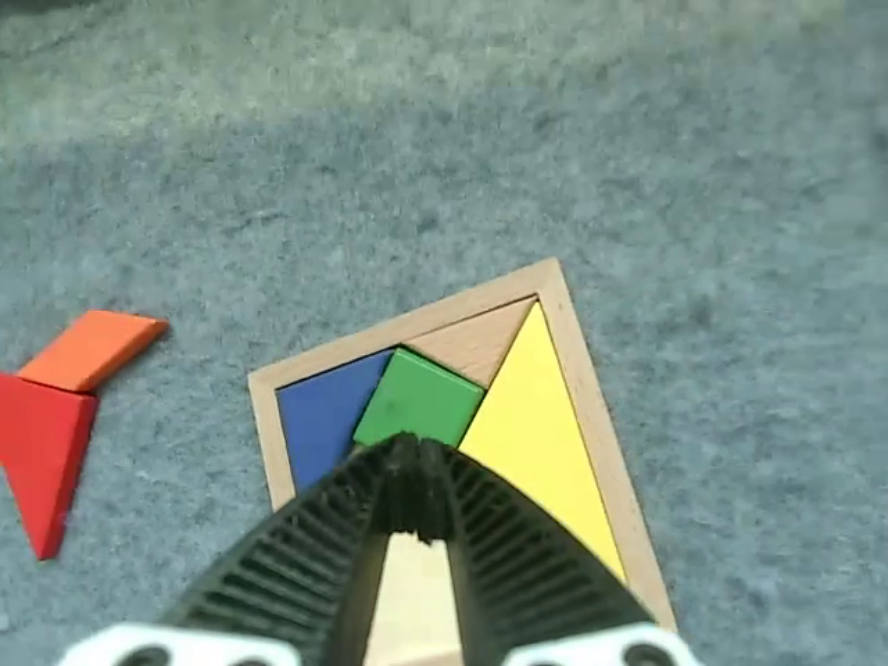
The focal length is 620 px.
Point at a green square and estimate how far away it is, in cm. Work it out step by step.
Position in the image: (415, 397)
Opposite edges: (372, 392), (462, 436)
Apparent size = sqrt((462 - 372)^2 + (436 - 392)^2) = 100 px
True size: about 3.5 cm
Distance from the camera = focal length * true size / apparent size = 620 * 3.5 / 100 = 21.7 cm
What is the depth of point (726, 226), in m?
0.195
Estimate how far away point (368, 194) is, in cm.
23.7
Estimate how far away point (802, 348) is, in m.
0.184
